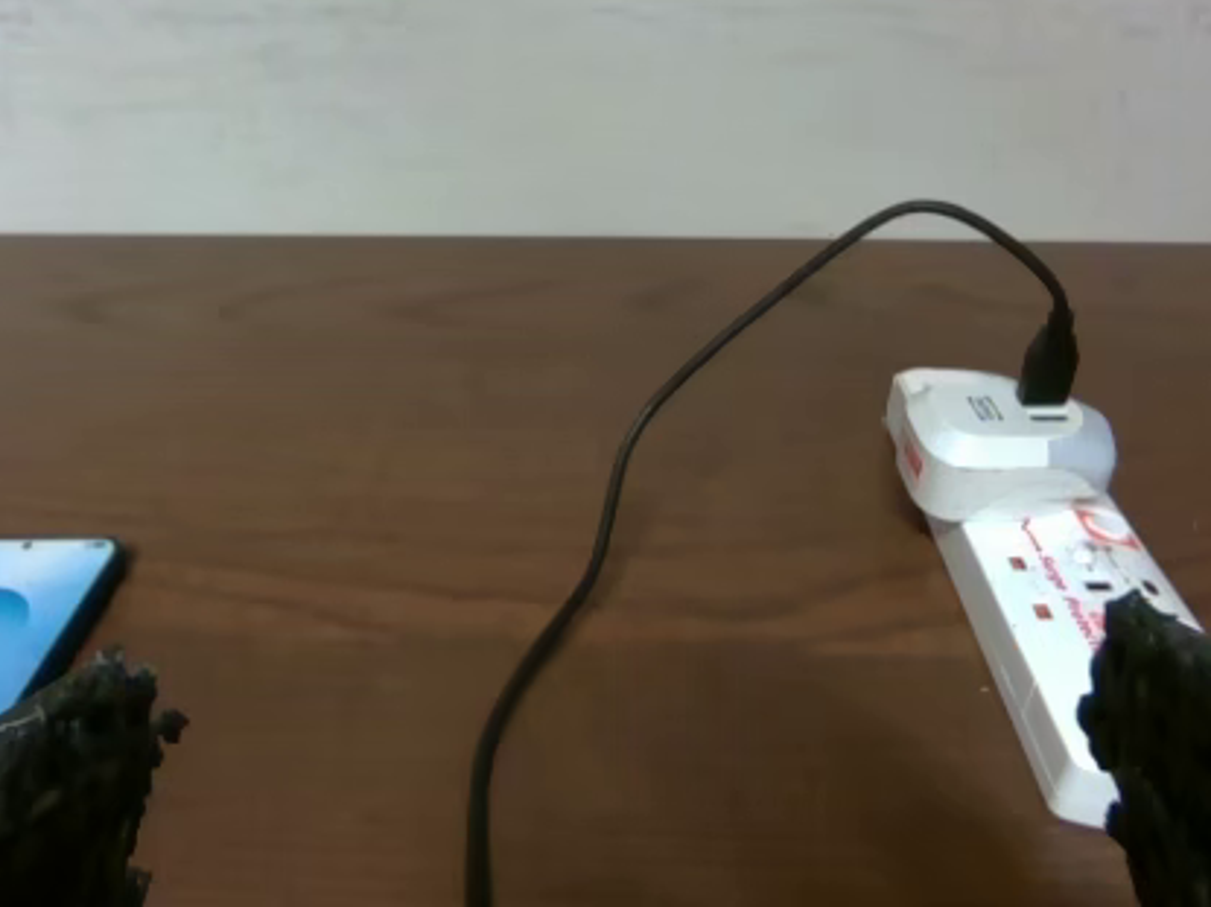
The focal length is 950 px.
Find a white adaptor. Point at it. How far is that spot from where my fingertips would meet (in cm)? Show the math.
Where the fingertips would meet: at (581, 726), depth ≈ 9.5 cm
White adaptor: at (1005, 465), depth ≈ 32.6 cm
Forward = object depth - fingertip depth = 32.6 - 9.5 = 23.1 cm
Right of the fingertips ≈ 14.6 cm
Down from the fingertips ≈ -0.5 cm
Distance = √(forward² + right² + down²) = √(23.1² + 14.6² + (-0.5)²) = 27.3 cm
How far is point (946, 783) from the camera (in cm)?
27.6
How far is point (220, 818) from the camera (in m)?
0.270
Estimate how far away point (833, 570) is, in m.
0.355
